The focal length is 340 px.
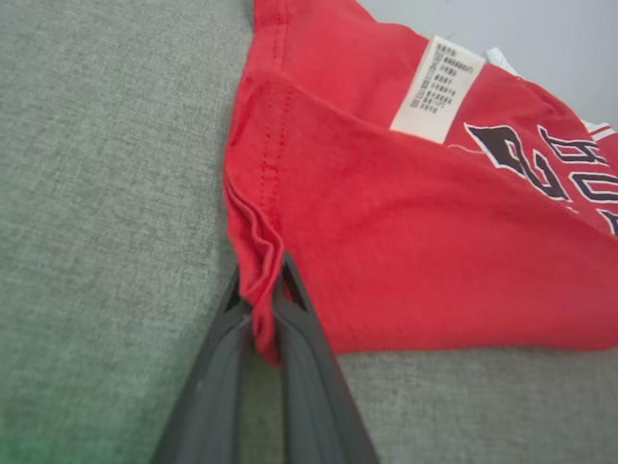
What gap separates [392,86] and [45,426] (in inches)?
7.08

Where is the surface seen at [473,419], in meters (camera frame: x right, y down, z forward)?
(0.049, 0.057, 0.109)

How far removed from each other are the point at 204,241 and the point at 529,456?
0.121 metres

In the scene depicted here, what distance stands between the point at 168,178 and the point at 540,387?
5.77 inches

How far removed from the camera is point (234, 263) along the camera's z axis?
0.094m

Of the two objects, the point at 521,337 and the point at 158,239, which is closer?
the point at 158,239

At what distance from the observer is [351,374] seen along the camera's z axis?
0.316 feet

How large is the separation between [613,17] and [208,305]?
0.692 meters

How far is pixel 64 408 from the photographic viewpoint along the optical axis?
6.2 centimetres

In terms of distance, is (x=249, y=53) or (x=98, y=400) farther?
(x=249, y=53)

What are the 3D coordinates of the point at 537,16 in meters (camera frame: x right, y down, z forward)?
(0.315, -0.298, 0.493)

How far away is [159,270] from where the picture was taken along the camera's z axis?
83 mm

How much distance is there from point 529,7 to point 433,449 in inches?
23.43

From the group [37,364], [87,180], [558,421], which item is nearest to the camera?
[37,364]

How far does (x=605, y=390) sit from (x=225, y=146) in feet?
0.578

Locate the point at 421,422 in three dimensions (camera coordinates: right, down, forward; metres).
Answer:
(0.031, 0.054, 0.100)

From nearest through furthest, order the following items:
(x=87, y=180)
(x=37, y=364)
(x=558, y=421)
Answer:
1. (x=37, y=364)
2. (x=87, y=180)
3. (x=558, y=421)

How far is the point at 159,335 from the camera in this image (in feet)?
0.252

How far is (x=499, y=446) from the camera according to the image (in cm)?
10.9

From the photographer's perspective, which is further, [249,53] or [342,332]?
[249,53]

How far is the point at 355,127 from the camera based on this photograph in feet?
0.421

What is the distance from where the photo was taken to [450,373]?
113 millimetres

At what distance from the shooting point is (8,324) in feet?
0.206
